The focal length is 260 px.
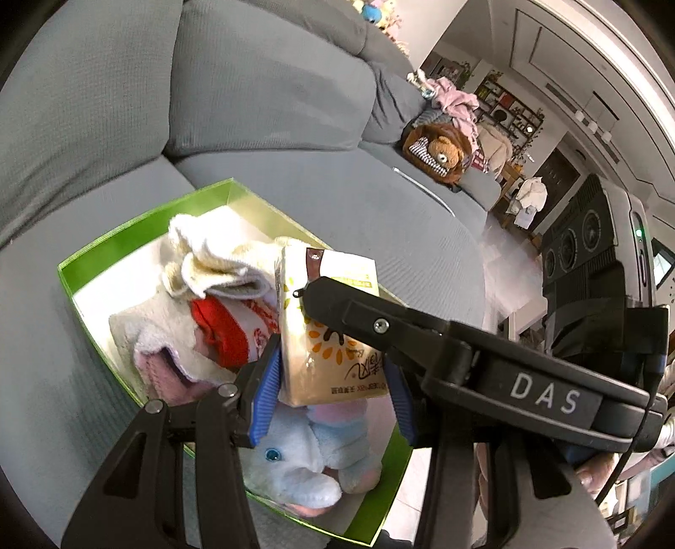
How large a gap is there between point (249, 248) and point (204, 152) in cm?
36.5

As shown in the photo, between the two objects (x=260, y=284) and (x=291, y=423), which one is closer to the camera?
(x=291, y=423)

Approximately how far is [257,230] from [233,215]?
3.7 cm

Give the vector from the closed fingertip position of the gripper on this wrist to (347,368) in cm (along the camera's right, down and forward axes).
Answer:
(0.5, 0.5, -2.3)

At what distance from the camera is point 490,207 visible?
1125 mm

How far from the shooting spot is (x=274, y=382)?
9.2 cm

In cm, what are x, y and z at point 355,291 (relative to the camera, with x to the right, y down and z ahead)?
(0.7, 0.6, 9.9)

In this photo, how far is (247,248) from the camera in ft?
0.59

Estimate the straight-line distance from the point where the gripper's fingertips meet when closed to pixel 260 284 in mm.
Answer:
74

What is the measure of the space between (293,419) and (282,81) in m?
0.56

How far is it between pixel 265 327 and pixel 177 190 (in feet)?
0.92

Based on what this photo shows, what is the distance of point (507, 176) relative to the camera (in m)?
2.66

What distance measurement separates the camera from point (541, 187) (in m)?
2.39

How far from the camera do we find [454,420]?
0.195 ft

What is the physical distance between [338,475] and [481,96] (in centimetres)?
495.2

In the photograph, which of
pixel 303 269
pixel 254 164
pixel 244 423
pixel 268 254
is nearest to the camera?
pixel 244 423

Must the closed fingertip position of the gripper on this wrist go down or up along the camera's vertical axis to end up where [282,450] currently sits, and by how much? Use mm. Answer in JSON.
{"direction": "down", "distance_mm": 61}

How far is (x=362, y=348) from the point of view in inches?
4.44

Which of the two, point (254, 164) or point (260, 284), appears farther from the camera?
point (254, 164)

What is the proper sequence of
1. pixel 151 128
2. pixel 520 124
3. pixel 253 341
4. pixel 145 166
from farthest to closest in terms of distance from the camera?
pixel 520 124, pixel 145 166, pixel 151 128, pixel 253 341

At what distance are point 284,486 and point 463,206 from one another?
1.07 meters

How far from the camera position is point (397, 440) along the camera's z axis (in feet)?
0.52

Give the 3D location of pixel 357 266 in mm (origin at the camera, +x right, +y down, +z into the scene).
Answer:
(10, -5, 128)

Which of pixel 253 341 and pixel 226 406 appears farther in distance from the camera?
pixel 253 341

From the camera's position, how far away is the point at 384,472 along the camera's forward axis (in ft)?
0.44

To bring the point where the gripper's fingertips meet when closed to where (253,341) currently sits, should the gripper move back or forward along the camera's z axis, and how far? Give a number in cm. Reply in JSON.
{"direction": "forward", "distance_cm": 2.8}

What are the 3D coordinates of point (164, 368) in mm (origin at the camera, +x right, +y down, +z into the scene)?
(-97, 52, 116)
